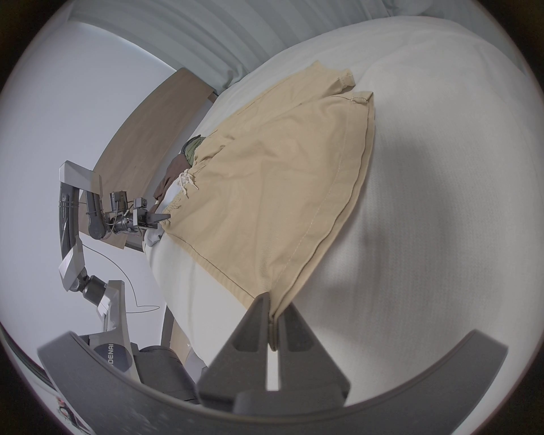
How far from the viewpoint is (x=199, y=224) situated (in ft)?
0.772

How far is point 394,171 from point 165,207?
0.583 m

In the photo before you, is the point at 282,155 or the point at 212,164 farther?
the point at 212,164

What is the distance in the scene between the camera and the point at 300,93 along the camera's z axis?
0.689 ft

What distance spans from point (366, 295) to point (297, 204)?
0.090 m

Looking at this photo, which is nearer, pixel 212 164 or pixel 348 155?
pixel 348 155

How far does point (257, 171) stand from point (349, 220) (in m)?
0.130

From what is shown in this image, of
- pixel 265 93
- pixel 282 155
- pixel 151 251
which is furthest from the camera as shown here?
pixel 151 251

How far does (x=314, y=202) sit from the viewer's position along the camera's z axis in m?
0.119

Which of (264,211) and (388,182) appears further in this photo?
(264,211)

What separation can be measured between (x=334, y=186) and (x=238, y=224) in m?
0.115

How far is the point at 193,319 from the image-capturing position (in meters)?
0.189

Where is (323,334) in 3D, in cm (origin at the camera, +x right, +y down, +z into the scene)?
(4.0, 8.9, 9.0)

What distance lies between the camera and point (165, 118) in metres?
0.814

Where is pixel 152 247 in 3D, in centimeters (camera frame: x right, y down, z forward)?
(-50.1, 12.4, 50.4)

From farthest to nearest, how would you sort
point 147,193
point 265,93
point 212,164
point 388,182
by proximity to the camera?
point 147,193 → point 265,93 → point 212,164 → point 388,182

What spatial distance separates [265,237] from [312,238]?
4.8cm

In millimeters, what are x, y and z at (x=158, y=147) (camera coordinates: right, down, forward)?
(-793, -491, 813)

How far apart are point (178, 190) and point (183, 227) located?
226 millimetres

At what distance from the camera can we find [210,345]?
0.150m

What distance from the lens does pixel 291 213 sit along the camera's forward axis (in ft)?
0.425

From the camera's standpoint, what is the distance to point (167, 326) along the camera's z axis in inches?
35.27

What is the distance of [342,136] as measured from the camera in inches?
4.60
